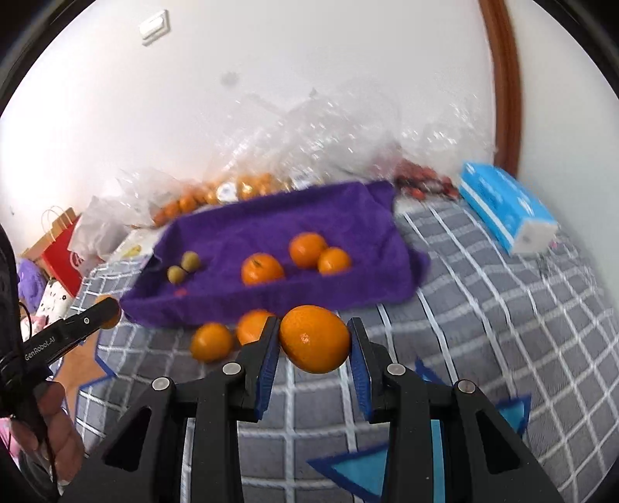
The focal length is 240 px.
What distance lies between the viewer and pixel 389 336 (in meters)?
0.19

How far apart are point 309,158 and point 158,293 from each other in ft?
1.04

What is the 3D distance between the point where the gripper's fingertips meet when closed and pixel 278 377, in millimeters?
78

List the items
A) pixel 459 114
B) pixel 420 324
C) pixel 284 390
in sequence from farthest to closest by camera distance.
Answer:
1. pixel 459 114
2. pixel 420 324
3. pixel 284 390

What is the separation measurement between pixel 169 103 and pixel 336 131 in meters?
0.43

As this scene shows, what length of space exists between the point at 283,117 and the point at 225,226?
0.25 meters

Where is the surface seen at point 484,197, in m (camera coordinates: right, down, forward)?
(0.230, -0.089, 0.253)

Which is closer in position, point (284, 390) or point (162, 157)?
point (284, 390)

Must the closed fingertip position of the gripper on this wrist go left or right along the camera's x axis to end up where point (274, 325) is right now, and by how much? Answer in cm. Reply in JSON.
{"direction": "left", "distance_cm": 2.0}

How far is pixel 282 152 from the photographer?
42.4 cm

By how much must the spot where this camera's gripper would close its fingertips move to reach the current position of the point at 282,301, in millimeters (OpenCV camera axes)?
(-29, -3, 82)

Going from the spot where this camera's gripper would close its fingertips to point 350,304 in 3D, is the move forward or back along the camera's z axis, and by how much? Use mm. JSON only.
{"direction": "forward", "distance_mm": 82}

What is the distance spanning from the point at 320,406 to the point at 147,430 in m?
0.13

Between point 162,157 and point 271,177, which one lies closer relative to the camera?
point 271,177

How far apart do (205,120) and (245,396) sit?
0.57 meters

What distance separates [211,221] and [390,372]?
37.2cm

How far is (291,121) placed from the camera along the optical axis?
0.41 meters

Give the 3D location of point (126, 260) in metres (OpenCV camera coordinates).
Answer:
(-0.371, -0.006, 0.364)

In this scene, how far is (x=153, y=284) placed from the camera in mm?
270

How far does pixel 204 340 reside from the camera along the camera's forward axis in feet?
0.60

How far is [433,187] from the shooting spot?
0.35 metres

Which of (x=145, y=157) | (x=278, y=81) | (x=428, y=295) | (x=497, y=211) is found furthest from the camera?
(x=145, y=157)

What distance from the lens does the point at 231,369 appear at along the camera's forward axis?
7.6cm

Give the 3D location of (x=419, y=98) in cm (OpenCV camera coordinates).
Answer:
(22.7, -35.7, 38.7)

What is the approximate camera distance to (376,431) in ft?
0.42

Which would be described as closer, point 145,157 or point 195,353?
point 195,353

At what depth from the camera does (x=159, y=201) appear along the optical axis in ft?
1.38
